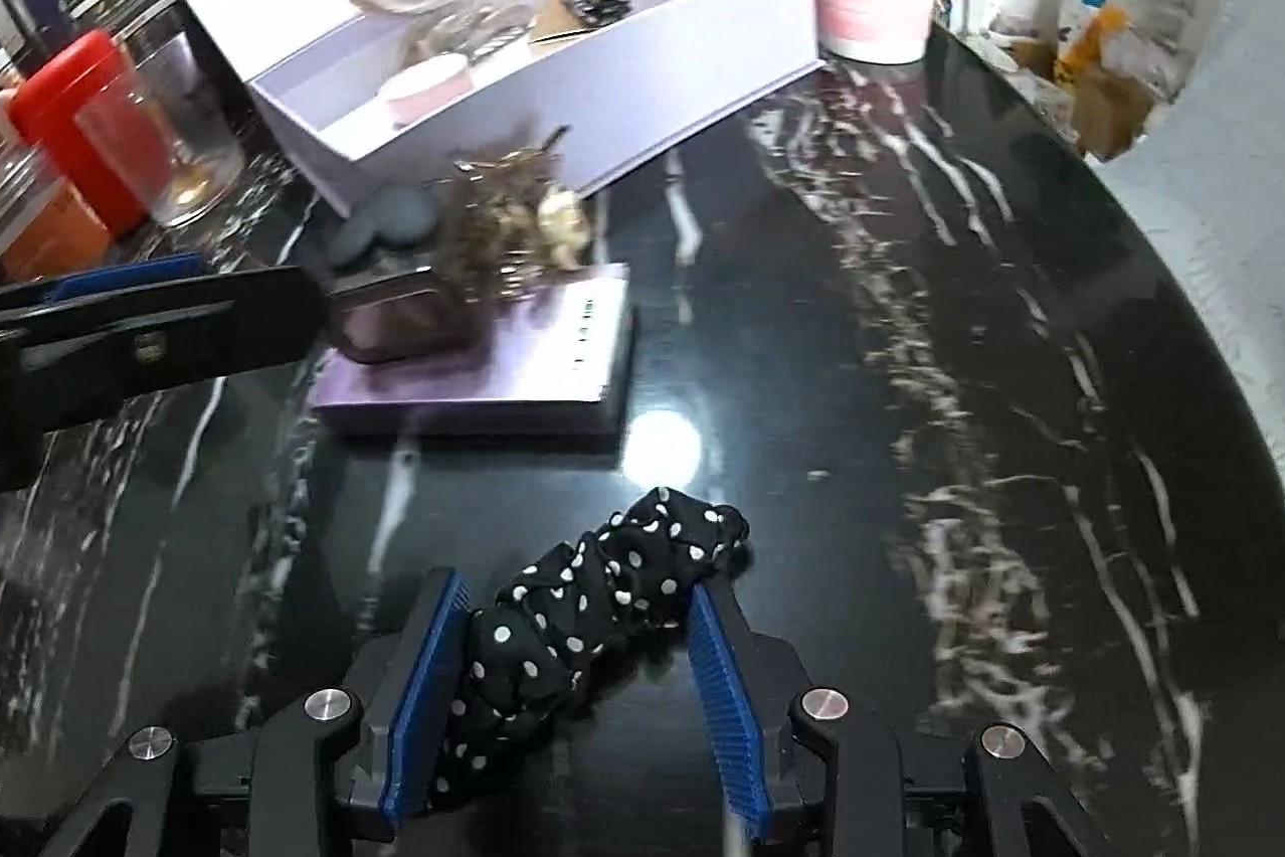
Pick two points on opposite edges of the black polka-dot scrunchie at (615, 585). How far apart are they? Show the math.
Actual size ≈ 2.3 cm
Edges: (518, 575), (591, 666)
Apparent size = √((591 − 518)² + (666 − 575)²) = 117 px
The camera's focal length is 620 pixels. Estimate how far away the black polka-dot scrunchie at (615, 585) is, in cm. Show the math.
Depth = focal length × actual size ÷ apparent size = 620 × 2.3 ÷ 117 = 12.2 cm
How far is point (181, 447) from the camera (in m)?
0.202
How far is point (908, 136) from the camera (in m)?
0.205
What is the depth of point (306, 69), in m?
0.305
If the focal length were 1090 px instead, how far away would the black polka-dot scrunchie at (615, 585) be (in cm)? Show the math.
Depth = focal length × actual size ÷ apparent size = 1090 × 2.3 ÷ 117 = 21.4 cm
